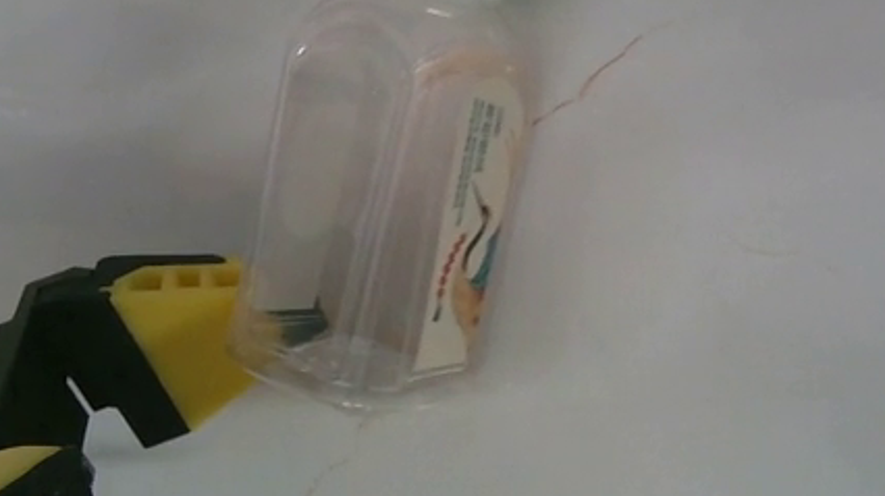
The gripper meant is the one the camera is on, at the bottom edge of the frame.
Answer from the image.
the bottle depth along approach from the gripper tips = 128 mm
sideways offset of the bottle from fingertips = left: 21 mm
